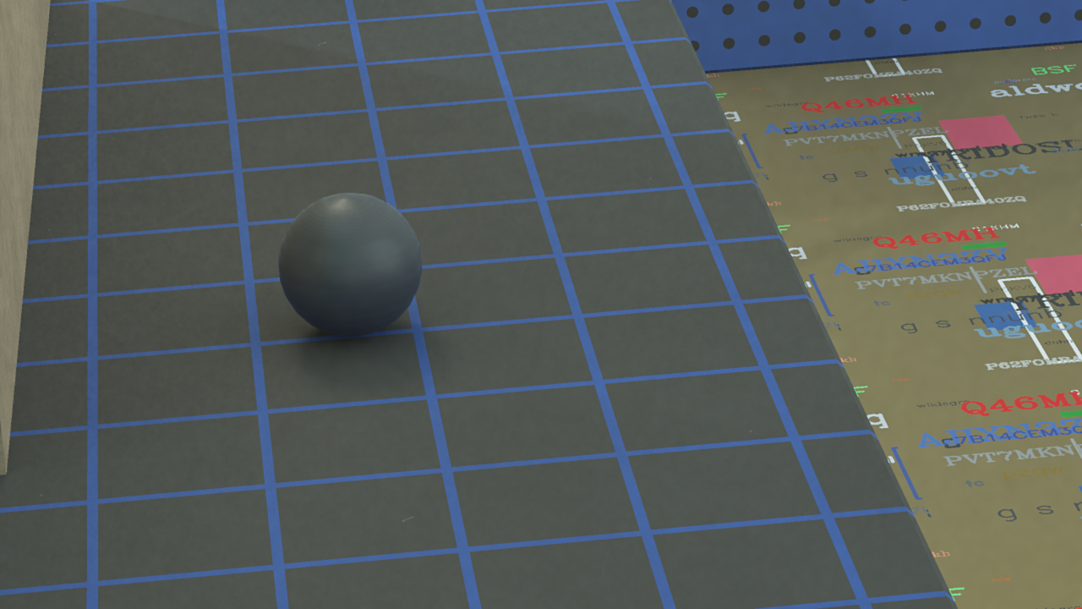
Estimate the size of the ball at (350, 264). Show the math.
Actual size ~ 3.9 cm
Opposite edges: (350, 193), (350, 336)
Apparent size = 336 - 193 = 143 px
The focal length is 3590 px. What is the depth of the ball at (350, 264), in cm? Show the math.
Distance = focal length * actual size / apparent size = 3590 * 3.9 / 143 = 97.9 cm
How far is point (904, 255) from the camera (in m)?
2.652
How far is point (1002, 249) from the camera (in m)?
2.655
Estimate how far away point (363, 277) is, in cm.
97.5
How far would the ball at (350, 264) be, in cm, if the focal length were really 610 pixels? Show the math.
Distance = focal length * actual size / apparent size = 610 * 3.9 / 143 = 16.6 cm
